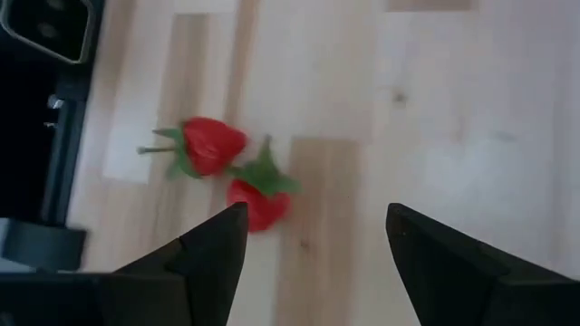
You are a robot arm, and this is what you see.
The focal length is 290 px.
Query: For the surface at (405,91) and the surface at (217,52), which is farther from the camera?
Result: surface at (217,52)
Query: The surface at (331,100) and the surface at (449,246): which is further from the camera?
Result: surface at (331,100)
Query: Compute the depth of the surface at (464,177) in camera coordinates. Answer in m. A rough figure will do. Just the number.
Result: 0.15
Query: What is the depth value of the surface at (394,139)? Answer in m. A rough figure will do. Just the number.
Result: 0.16
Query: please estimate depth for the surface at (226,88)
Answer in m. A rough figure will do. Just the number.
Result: 0.18
